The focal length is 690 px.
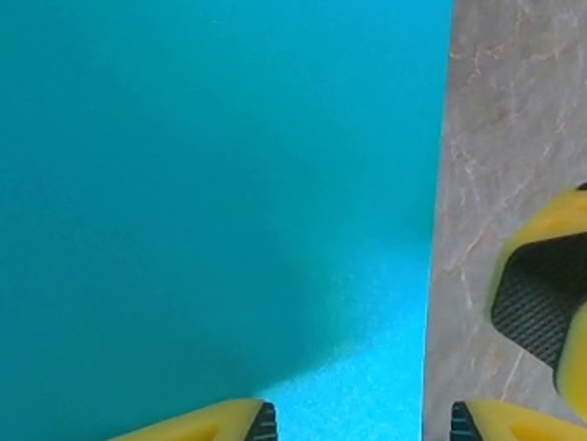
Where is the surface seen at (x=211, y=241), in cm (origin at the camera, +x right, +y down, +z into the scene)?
(-1.0, 0.2, 8.6)

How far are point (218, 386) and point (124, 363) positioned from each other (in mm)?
13

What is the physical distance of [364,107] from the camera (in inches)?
3.62

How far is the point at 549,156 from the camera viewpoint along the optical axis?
28.9 centimetres

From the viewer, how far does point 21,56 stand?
0.070 meters

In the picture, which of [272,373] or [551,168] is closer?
[272,373]

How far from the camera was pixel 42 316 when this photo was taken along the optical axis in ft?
0.258

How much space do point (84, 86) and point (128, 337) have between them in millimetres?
30

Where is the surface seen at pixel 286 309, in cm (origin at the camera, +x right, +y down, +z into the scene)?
(-0.1, 1.2, 9.5)

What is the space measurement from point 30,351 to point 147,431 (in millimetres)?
16

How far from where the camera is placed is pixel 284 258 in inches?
3.63

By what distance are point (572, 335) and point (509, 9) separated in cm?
17.0

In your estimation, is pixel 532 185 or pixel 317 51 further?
pixel 532 185

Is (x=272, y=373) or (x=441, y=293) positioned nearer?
(x=272, y=373)

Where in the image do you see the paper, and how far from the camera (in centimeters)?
[136,68], 7.5 centimeters

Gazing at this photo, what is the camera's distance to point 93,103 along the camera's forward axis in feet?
0.244

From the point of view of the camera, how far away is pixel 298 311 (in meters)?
0.096

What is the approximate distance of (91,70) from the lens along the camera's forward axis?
0.073m
